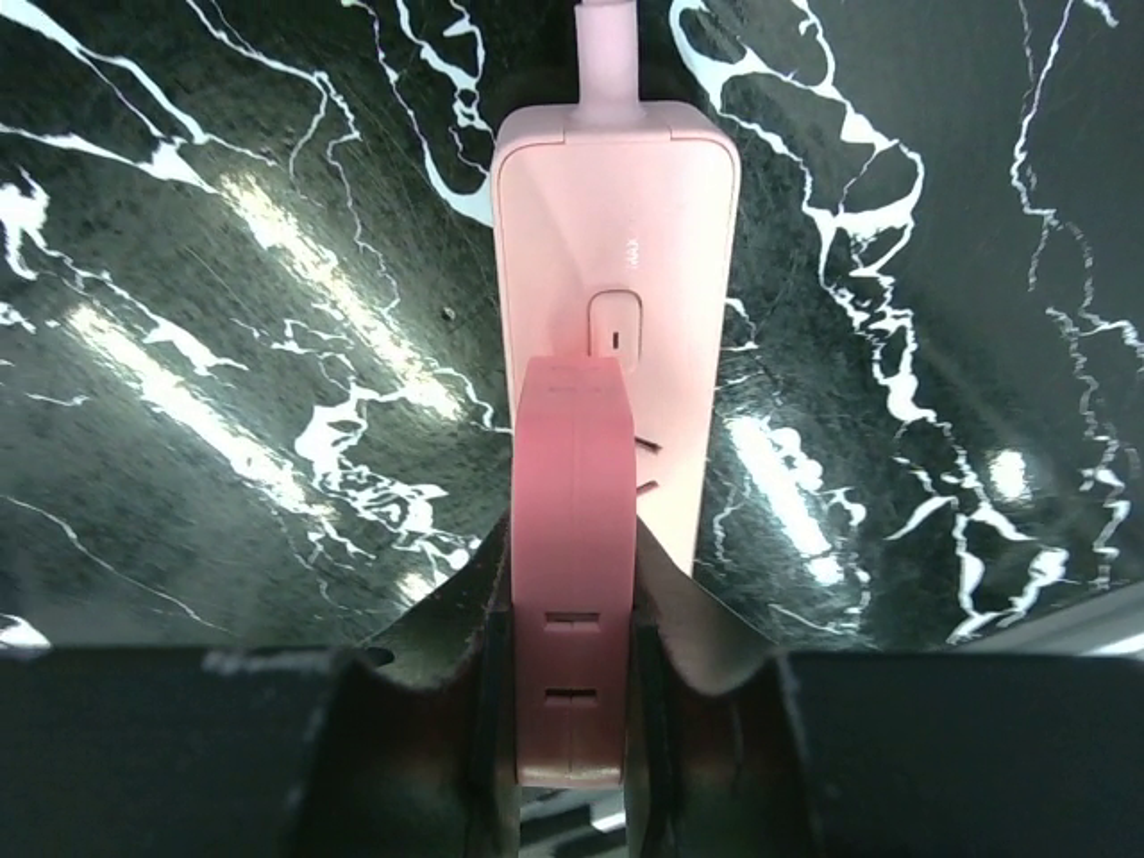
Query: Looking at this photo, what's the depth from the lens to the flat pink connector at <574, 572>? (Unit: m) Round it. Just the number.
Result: 0.10
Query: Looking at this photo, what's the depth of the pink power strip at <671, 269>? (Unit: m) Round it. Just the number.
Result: 0.13
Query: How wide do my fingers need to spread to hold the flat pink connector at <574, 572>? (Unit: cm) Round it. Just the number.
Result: 2
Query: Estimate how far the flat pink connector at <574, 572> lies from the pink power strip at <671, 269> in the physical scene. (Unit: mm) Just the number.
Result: 62
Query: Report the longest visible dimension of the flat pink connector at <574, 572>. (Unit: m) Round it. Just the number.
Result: 0.07
